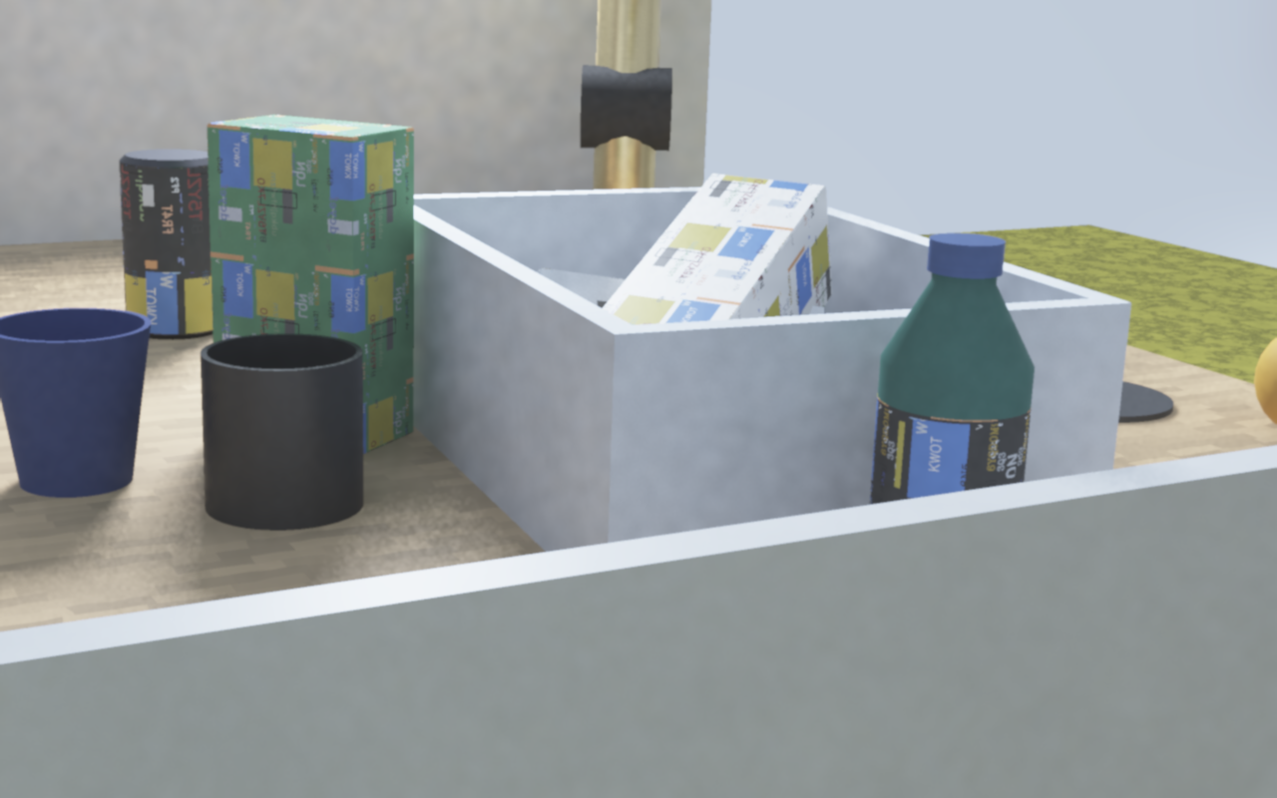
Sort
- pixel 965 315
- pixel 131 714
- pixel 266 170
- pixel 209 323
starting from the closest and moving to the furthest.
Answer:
pixel 131 714
pixel 965 315
pixel 266 170
pixel 209 323

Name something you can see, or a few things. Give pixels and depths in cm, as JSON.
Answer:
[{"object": "box", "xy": [319, 245], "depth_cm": 91.9}, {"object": "can", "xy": [167, 240], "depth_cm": 116.6}]

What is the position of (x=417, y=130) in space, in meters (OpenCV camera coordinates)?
(-0.209, -0.254, 1.653)

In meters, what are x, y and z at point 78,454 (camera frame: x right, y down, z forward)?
(-0.273, 0.027, 0.854)

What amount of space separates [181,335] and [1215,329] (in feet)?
15.145

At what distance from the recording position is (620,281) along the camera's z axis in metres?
0.931

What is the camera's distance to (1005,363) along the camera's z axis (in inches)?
27.08

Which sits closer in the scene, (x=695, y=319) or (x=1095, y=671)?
(x=1095, y=671)

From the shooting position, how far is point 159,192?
1.158 m

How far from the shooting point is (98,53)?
4.920 ft

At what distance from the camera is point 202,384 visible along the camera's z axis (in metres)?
0.831

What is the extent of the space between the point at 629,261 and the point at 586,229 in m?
0.037

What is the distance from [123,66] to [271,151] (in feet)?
2.178

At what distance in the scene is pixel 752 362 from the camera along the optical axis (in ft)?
2.437

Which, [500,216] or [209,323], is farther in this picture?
[209,323]

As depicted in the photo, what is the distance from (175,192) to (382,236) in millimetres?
287

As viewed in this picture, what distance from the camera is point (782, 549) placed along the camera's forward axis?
51.8 cm

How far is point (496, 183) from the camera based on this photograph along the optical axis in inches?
67.09
